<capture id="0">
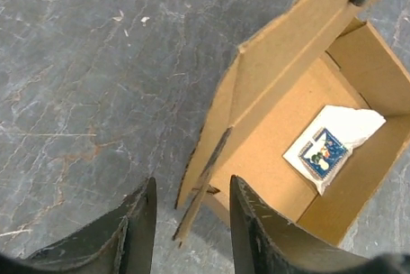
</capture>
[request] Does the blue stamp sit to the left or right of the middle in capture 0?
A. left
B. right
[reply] B. right
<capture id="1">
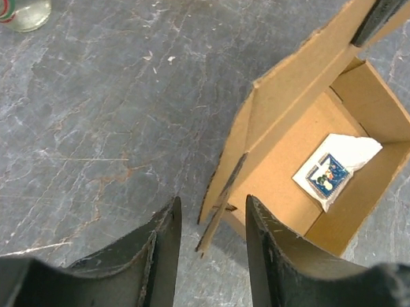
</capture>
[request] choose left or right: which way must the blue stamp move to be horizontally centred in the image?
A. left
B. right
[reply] A. left
